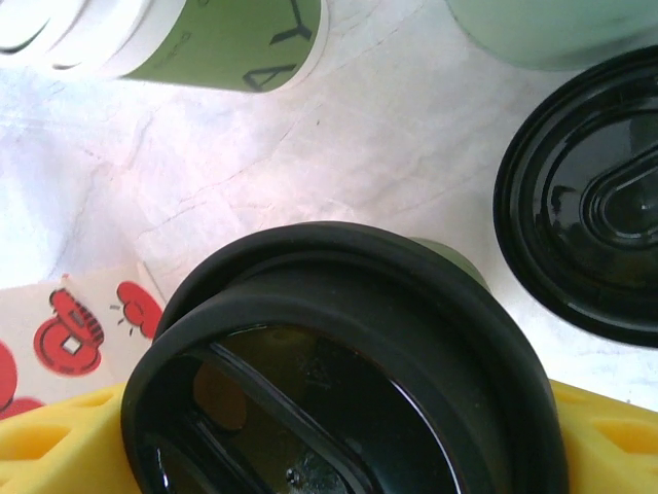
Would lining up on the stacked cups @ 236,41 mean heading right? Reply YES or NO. NO.
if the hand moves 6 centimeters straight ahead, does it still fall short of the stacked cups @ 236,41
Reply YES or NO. YES.
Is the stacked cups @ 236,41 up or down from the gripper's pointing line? Up.
